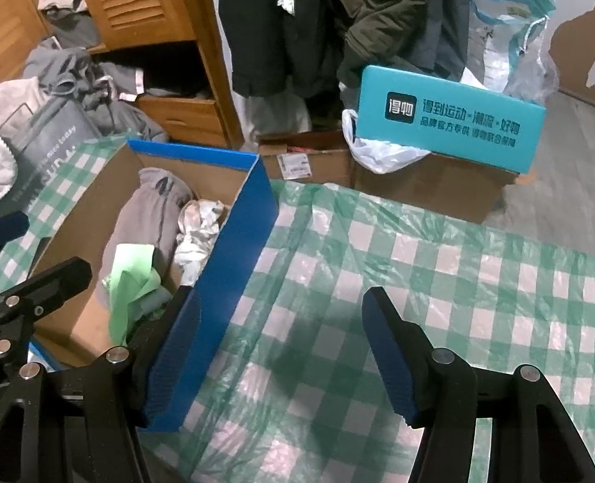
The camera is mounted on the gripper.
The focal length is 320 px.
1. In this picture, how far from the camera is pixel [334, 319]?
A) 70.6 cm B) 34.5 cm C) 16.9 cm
B
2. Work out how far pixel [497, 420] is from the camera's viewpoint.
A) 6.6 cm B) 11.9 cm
A
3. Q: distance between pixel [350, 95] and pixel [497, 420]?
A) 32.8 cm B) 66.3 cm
B
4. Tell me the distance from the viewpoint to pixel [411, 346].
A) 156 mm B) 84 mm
B
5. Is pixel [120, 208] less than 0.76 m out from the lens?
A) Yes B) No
A
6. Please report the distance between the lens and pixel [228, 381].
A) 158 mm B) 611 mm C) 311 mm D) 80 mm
C
